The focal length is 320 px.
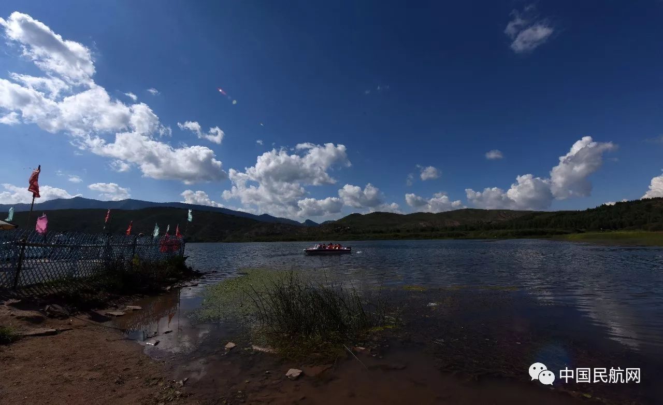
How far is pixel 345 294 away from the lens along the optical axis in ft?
52.2

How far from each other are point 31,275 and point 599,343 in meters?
18.9

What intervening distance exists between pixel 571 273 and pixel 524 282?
21.2ft

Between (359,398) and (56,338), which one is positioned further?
(56,338)

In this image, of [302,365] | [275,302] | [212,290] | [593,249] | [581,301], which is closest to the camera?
[302,365]

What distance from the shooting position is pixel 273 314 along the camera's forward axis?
11.6 m

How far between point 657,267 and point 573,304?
19195 mm

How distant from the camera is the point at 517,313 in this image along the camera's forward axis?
39.3 feet

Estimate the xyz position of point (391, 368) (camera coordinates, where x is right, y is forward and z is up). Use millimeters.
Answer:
(1354, 7230, -3752)

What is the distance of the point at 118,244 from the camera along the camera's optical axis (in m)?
17.3

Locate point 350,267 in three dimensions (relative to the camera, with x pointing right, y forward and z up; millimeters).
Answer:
(1945, 31984, -6536)

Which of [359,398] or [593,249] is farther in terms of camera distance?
[593,249]

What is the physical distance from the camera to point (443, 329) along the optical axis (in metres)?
10.2

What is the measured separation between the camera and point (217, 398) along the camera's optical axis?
5.81 metres

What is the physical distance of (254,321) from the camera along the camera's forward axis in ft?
37.2

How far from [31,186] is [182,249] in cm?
1569

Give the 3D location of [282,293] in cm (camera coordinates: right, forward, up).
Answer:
(-169, 1089, -311)

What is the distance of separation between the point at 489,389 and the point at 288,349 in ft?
15.6

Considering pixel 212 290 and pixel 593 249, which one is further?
pixel 593 249

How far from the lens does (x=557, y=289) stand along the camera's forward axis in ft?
56.6

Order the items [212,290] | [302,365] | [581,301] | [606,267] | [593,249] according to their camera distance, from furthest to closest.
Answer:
1. [593,249]
2. [606,267]
3. [212,290]
4. [581,301]
5. [302,365]

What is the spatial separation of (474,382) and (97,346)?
9206mm

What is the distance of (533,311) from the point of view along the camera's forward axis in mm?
12320
